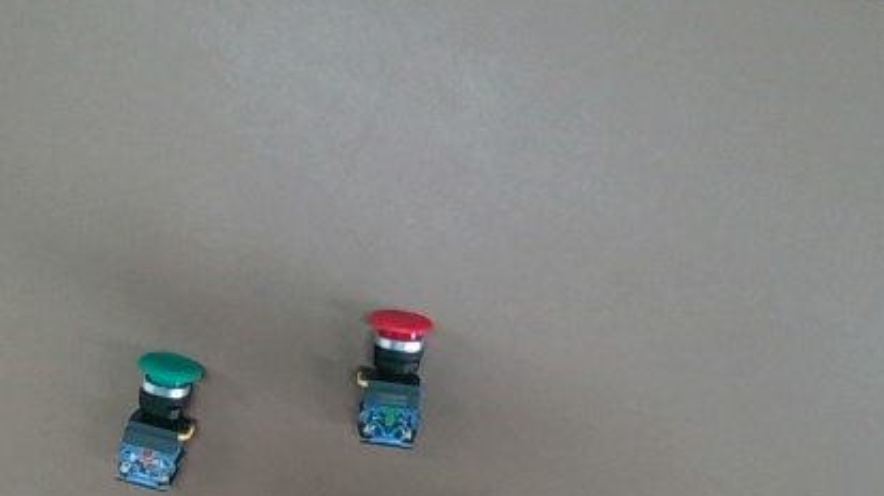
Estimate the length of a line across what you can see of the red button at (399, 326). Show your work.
True size ≈ 3.7 cm
Endpoints: (373, 326), (433, 326)
Size in the image = 433 - 373 = 60 px
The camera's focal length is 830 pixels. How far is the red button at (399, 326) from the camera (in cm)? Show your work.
Depth = focal length * true size / size in the image = 830 * 3.7 / 60 = 51.2 cm
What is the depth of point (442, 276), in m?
0.506
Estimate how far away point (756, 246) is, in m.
0.501
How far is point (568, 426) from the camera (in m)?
0.520
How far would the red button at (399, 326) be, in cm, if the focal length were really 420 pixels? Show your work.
Depth = focal length * true size / size in the image = 420 * 3.7 / 60 = 25.9 cm
